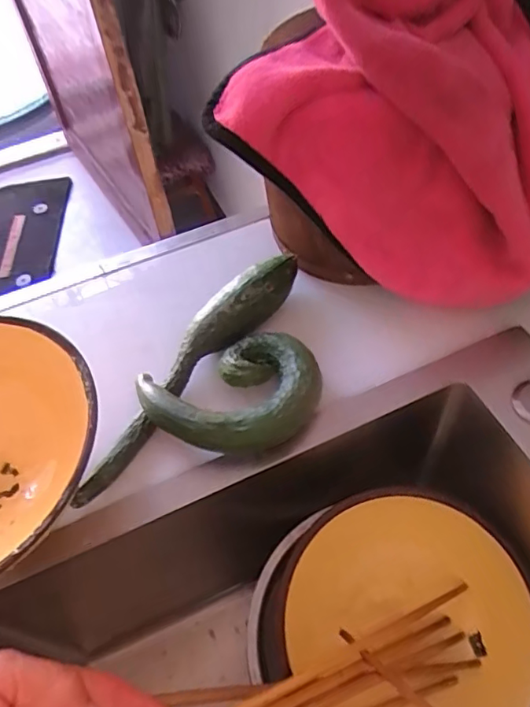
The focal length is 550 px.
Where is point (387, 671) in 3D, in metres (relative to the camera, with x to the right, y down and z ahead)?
(0.082, 0.213, 0.370)

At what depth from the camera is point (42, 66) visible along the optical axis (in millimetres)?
1846

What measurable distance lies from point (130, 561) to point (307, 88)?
0.326m

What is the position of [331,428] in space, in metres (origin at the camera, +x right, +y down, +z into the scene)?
(0.046, 0.052, 0.379)

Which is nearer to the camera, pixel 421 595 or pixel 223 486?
pixel 223 486

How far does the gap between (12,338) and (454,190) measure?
29.5 centimetres

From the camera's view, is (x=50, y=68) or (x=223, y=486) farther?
(x=50, y=68)

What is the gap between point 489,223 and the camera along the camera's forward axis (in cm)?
34.5

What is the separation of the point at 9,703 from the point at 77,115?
2136mm

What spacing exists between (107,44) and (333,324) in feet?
2.678

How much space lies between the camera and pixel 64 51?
63.66 inches

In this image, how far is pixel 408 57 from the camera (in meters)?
0.315

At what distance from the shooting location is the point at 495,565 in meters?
0.424

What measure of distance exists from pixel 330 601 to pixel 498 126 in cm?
34.4

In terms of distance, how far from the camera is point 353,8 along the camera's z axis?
1.038 ft

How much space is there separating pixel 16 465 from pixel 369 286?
0.978 feet

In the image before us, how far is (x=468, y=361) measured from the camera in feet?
1.332

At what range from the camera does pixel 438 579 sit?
427mm

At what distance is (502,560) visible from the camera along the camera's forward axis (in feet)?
1.385

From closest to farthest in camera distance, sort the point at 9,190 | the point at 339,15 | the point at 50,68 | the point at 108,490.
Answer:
the point at 339,15 → the point at 108,490 → the point at 50,68 → the point at 9,190

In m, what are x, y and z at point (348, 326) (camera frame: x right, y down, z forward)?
(0.068, -0.022, 0.444)

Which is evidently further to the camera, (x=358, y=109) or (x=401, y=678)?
(x=401, y=678)

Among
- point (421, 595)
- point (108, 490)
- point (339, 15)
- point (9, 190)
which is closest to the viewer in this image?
point (339, 15)
